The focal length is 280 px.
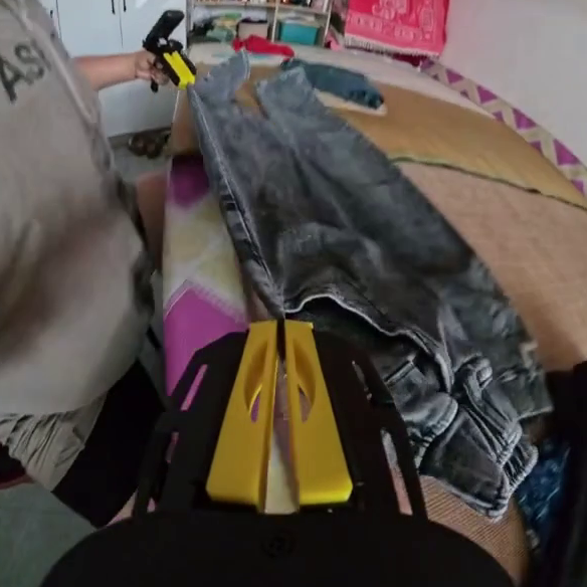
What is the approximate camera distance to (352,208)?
0.703 m

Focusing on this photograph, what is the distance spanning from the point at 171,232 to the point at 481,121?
2710mm

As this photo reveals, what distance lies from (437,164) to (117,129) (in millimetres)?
3647

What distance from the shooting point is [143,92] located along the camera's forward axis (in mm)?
2577

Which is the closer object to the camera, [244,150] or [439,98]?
[244,150]

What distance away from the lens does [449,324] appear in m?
0.482

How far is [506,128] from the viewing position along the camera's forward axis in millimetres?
2119

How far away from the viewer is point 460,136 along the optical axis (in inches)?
54.42

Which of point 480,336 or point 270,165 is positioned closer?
point 480,336

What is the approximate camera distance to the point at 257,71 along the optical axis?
1492mm

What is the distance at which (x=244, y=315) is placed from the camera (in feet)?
1.574

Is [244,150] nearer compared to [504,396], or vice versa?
[504,396]

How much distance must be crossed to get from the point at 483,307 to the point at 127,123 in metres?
3.986

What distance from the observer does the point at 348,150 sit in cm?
89.2

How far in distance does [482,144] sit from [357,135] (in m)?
1.090

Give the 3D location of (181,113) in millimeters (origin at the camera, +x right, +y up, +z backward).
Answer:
(-428, 715, -945)

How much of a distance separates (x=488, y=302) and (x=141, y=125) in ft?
12.934

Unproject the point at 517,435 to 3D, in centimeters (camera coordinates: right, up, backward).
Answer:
(38.2, -22.8, -35.2)

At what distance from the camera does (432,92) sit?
2156 mm

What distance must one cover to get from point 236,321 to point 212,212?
1.051 ft

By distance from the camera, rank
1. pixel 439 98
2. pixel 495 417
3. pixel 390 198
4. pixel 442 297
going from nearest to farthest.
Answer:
pixel 495 417 < pixel 442 297 < pixel 390 198 < pixel 439 98

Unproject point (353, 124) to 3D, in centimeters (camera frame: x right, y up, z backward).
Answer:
(25.0, 71.1, -106.9)

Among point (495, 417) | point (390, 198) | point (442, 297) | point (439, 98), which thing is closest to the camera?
point (495, 417)
